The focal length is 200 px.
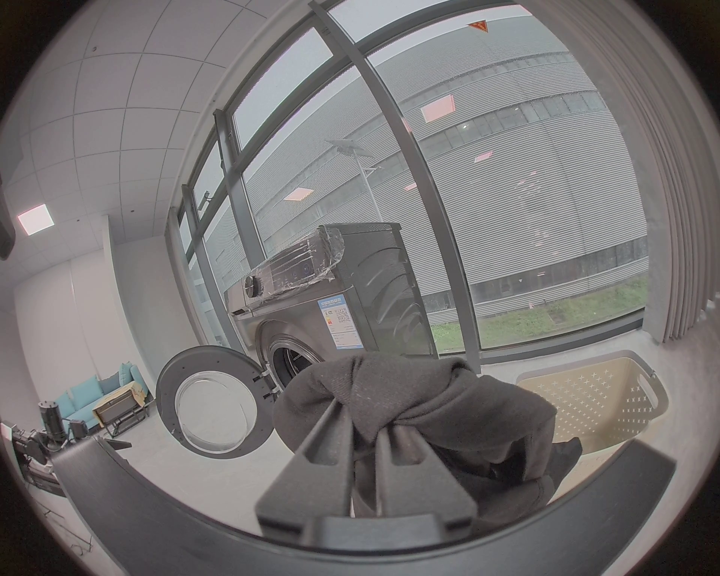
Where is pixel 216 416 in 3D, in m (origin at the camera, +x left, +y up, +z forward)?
(0.516, -0.465, 0.514)

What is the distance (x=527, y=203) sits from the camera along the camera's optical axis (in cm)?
67.2

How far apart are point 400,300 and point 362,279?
0.167 metres

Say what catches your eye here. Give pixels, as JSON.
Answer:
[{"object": "laundry basket", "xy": [600, 397]}]

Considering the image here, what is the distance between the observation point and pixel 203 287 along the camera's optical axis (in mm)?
2782

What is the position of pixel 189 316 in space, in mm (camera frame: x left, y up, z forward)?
(3207, -549, 2886)

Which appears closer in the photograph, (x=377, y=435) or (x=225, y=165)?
(x=377, y=435)

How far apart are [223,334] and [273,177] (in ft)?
8.918

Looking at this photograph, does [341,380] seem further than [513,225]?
No

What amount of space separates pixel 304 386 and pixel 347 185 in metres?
1.205

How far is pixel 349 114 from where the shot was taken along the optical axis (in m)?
0.950

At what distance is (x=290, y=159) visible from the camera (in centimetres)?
125.8

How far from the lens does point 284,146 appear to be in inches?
49.40

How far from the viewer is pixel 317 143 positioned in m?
1.113

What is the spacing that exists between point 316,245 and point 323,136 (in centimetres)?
118.5

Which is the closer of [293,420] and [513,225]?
[293,420]

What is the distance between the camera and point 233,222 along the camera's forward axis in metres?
1.848

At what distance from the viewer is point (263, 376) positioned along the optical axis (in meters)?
0.627
